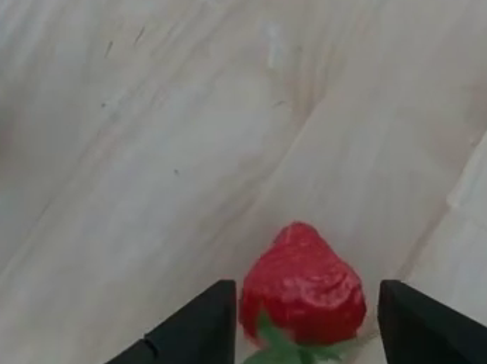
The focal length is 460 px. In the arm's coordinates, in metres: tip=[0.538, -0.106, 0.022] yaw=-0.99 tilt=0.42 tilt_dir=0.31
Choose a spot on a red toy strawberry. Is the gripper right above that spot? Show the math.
Red toy strawberry: pixel (301, 284)
Where the gripper would land: (312, 303)
Gap right in the picture ≈ -0.004 m
Gap up in the picture ≈ 0.005 m
Picture right, in the arm's axes = (cos(yaw), sin(yaw)) = (cos(-0.99), sin(-0.99)) = (0.549, -0.836)
Picture up, in the arm's axes = (-sin(yaw), cos(yaw)) = (0.836, 0.549)
Move = gap right · picture right + gap up · picture up = -0.004 · (0.549, -0.836) + 0.005 · (0.836, 0.549) = (0.002, 0.006) m
Target = tip + move = (0.538, -0.106) + (0.002, 0.006) = (0.540, -0.100) m
Distance to move = √(0.002² + 0.006²) = 0.006 m
Lined up (within 0.02 m)? 0.006 < 0.02, so yes
